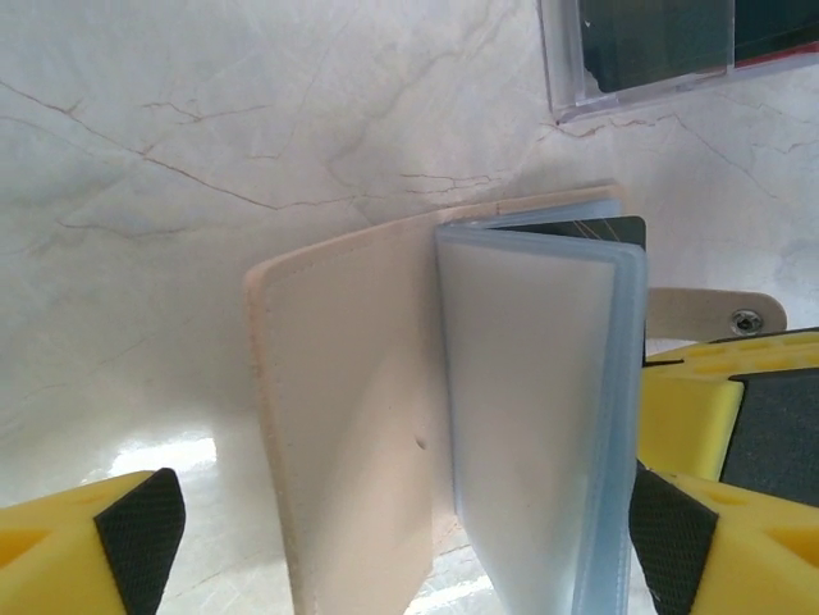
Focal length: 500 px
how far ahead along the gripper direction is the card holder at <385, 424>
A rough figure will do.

2 in

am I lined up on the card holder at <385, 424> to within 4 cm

yes

